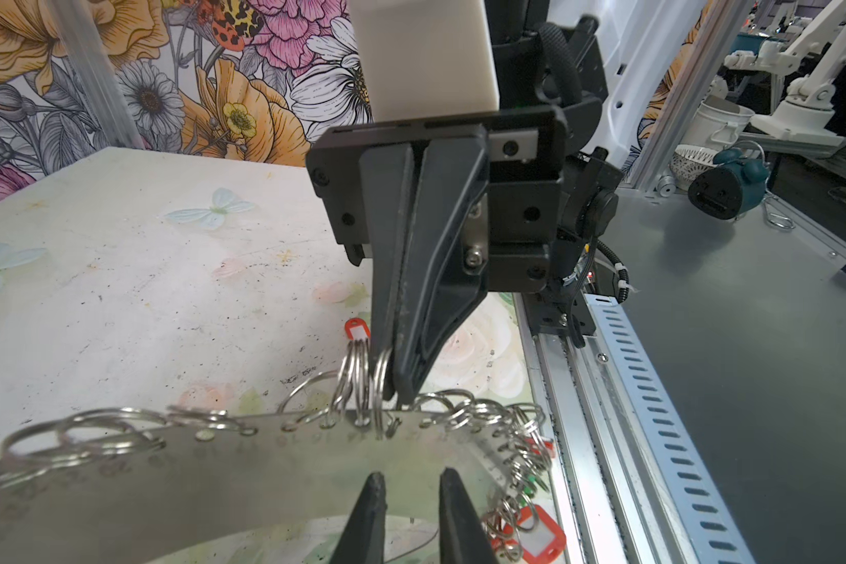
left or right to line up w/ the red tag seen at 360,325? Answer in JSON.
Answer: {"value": "left"}
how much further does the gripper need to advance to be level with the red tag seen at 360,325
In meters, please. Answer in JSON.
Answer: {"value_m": 0.249}
